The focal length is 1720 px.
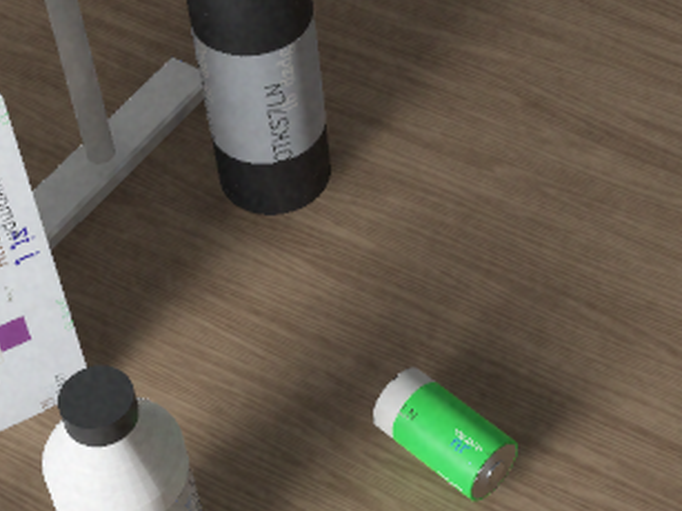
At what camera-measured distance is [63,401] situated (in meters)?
0.67

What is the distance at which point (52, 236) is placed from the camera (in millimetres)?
891

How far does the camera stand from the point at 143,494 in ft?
2.25

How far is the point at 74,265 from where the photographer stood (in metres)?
0.89

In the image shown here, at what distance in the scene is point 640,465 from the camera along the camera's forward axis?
0.79 m
